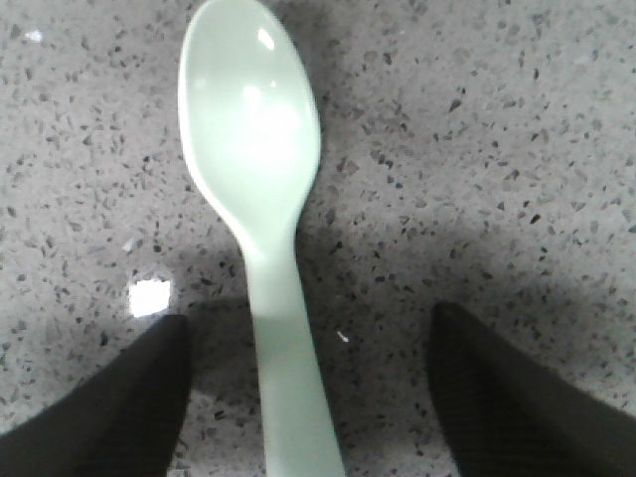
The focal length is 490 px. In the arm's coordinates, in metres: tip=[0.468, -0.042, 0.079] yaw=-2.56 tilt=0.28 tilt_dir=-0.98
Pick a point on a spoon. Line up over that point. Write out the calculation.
Spoon: pixel (248, 114)
Where the gripper would land: (307, 336)
Error right in the image ≈ -0.016 m
Error up in the image ≈ 0.055 m
Image right, in the arm's axes = (cos(yaw), sin(yaw)) = (cos(-2.56), sin(-2.56)) = (-0.836, -0.549)
Image up, in the arm's axes = (-sin(yaw), cos(yaw)) = (0.549, -0.836)
Move = error right · image right + error up · image up = -0.016 · (-0.836, -0.549) + 0.055 · (0.549, -0.836) = (0.044, -0.037) m
New position = tip + move = (0.468, -0.042) + (0.044, -0.037) = (0.512, -0.079) m
Distance to move = √(0.044² + (-0.037)²) = 0.057 m
Already lined up (within 0.02 m)? 0.057 ≥ 0.02, so no
